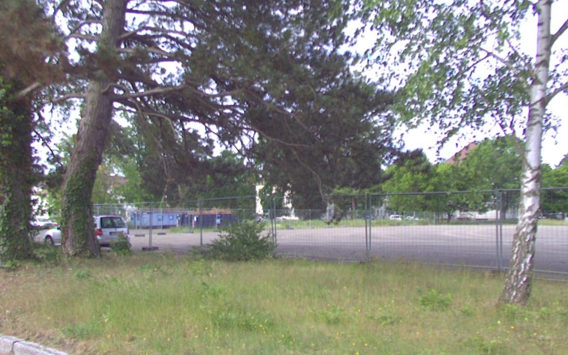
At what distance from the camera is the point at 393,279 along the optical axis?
9317mm

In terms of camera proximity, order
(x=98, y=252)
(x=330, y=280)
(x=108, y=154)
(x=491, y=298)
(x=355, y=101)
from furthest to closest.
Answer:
(x=108, y=154) > (x=98, y=252) > (x=355, y=101) > (x=330, y=280) > (x=491, y=298)

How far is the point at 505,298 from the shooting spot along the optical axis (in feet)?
23.0

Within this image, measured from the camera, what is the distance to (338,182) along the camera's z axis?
1283cm

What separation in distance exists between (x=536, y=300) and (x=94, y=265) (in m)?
8.96

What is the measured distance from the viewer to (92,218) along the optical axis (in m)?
13.2

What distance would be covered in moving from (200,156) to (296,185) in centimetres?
734

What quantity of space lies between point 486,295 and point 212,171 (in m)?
13.0

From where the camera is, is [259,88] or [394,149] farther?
[394,149]

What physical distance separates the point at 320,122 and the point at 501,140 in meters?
4.31

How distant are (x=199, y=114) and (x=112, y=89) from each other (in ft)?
24.6

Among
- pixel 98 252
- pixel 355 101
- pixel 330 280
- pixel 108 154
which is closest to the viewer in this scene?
pixel 330 280

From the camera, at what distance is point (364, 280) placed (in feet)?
30.4

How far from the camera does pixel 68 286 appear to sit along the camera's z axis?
8179mm

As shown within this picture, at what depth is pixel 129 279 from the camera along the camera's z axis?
893 centimetres

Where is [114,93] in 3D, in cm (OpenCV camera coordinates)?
(-468, -224, 1455)

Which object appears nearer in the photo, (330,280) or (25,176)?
(330,280)

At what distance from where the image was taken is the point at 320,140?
1231cm

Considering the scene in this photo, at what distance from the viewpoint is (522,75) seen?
8.30 metres

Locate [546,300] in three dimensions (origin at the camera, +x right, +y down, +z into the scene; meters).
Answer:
(3.28, 1.50, 6.81)

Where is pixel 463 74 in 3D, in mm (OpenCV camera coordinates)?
(2428, -1357, 7491)

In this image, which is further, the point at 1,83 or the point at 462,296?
the point at 1,83

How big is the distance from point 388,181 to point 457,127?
5259mm
